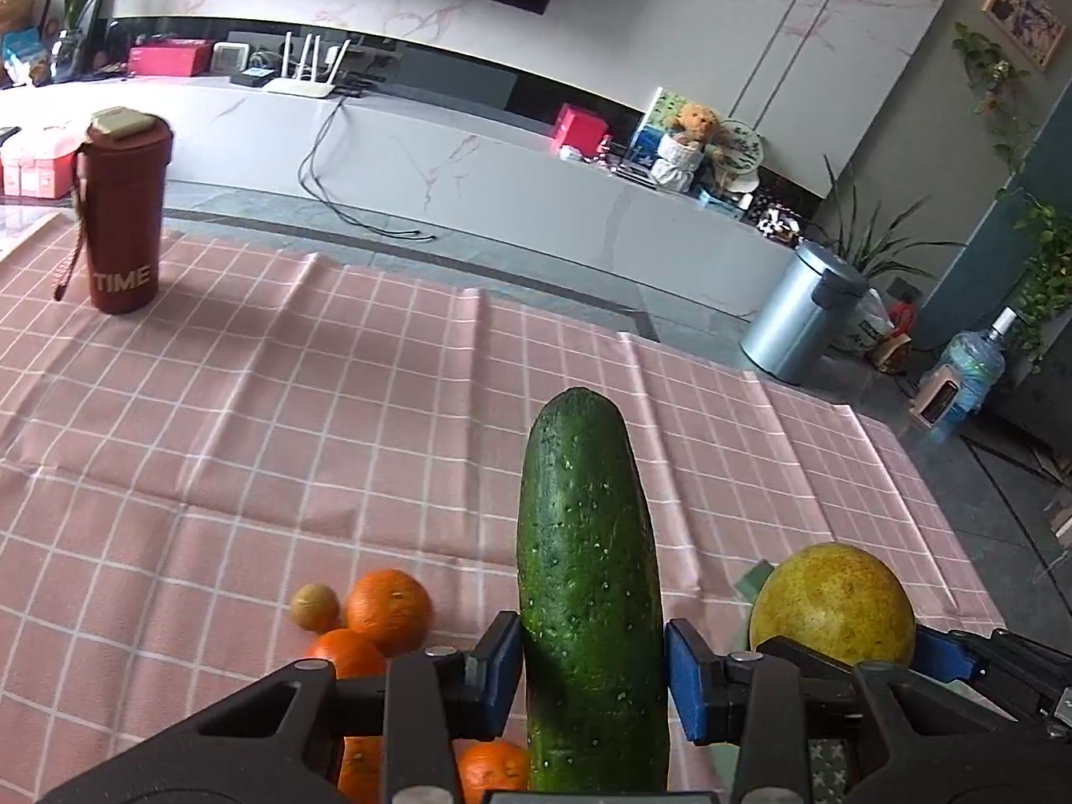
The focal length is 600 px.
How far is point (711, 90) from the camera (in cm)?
158.3
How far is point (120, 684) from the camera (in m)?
0.212
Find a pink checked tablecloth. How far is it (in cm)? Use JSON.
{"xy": [198, 449], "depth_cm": 32.2}
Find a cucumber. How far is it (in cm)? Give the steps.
Position in the image: (589, 585)
Edge pixels: (519, 595), (660, 588)
Size in the image = sqrt((660 - 519)^2 + (595 - 588)^2) = 141 px
Physical size: about 3.4 cm
Distance from the camera = focal length * physical size / size in the image = 600 * 3.4 / 141 = 14.5 cm
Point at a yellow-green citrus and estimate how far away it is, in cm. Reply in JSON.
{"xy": [834, 605], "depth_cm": 17.5}
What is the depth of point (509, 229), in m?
1.624
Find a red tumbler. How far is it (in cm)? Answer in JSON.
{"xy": [124, 214], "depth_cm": 31.0}
